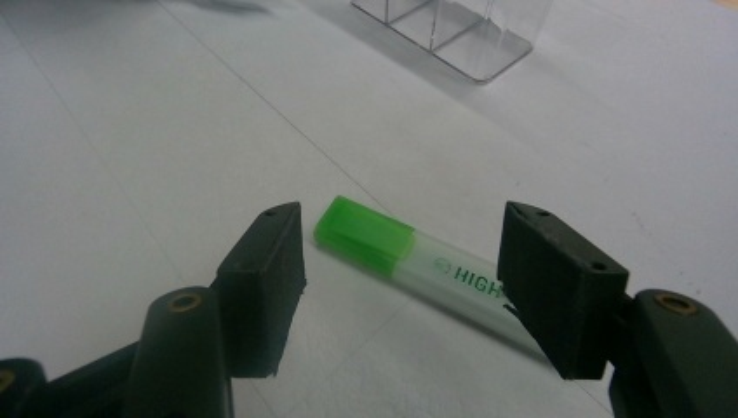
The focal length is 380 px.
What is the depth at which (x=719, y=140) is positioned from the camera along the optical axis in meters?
0.21

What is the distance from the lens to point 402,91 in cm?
23.0

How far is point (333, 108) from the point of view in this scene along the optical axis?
22.3 centimetres

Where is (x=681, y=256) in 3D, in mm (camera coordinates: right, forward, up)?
(143, 171, -22)

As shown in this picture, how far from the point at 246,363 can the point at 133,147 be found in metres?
0.19

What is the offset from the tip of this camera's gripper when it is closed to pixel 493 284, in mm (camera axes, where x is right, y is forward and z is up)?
(41, 37, -24)

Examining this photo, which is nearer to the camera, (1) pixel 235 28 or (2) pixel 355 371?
(2) pixel 355 371

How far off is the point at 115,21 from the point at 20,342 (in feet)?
0.75

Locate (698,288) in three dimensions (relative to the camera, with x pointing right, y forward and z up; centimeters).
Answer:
(14.4, 16.3, -3.5)

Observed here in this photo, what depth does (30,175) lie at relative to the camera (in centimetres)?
20.0

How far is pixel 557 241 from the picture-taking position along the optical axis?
0.08 metres

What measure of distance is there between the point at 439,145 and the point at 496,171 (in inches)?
1.32

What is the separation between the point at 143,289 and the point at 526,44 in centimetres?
25.6

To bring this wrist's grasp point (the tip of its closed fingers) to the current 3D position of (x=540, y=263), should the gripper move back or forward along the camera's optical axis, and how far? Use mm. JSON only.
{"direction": "back", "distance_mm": 29}

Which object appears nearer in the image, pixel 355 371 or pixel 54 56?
pixel 355 371

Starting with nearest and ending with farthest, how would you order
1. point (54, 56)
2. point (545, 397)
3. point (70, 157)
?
point (545, 397), point (70, 157), point (54, 56)

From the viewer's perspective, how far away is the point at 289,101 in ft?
0.74

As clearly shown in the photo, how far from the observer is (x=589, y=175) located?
0.640 feet

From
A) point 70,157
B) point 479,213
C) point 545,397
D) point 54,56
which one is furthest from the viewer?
point 54,56

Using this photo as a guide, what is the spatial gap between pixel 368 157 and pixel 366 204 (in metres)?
0.03

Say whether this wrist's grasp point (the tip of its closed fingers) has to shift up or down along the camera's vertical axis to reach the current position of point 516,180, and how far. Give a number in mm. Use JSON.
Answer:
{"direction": "up", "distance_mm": 21}

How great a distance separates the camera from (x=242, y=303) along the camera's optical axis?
0.07 meters

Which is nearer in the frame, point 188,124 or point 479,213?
point 479,213

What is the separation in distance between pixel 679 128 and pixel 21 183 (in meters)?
0.36

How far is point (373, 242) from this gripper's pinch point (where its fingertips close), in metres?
0.05

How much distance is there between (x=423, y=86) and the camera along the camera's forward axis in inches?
9.13

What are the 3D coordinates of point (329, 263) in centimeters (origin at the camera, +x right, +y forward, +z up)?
(-1.7, 17.1, -2.5)
